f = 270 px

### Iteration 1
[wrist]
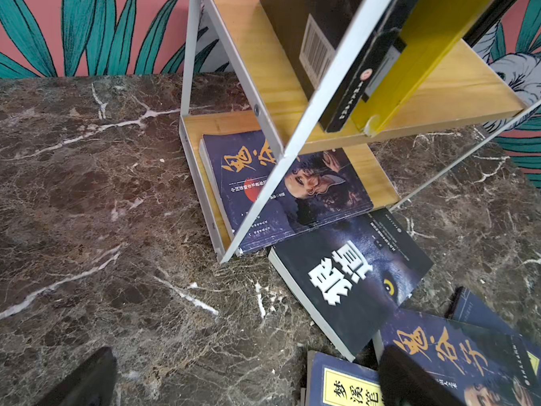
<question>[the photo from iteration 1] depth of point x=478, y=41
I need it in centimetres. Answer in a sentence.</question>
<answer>The picture puts point x=478, y=41 at a depth of 74.8 cm.</answer>
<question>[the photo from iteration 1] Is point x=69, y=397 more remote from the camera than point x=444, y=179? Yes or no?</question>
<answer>No.</answer>

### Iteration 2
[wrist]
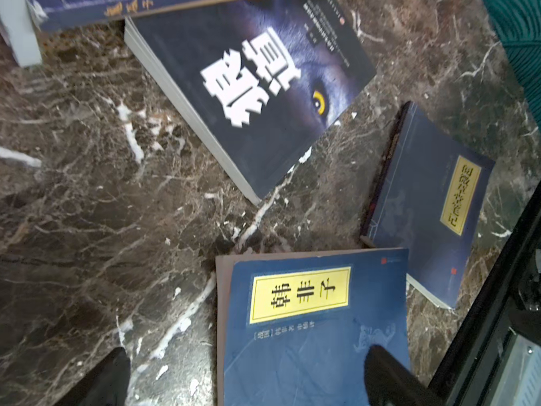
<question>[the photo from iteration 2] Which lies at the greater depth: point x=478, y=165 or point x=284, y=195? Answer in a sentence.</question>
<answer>In terms of distance to the camera, between point x=478, y=165 and point x=284, y=195 the larger belongs to point x=478, y=165.</answer>
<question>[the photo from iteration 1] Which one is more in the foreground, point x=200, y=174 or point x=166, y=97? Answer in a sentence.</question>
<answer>When point x=200, y=174 and point x=166, y=97 are compared by distance to the camera, the closer is point x=200, y=174.</answer>
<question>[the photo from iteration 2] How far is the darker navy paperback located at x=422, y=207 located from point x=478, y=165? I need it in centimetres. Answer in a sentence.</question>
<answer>A string stretched from the darker navy paperback located at x=422, y=207 to point x=478, y=165 would measure 10.7 cm.</answer>
